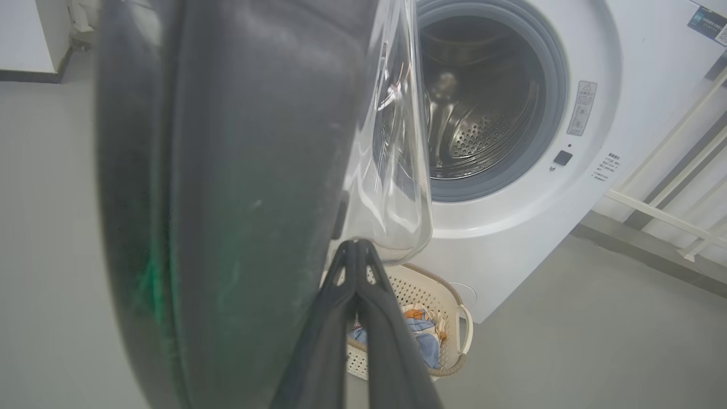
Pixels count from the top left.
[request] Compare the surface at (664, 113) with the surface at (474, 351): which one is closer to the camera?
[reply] surface at (664, 113)
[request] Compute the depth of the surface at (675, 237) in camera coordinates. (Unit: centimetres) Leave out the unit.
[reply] 126.2
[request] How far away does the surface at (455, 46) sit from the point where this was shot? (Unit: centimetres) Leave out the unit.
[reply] 41.7
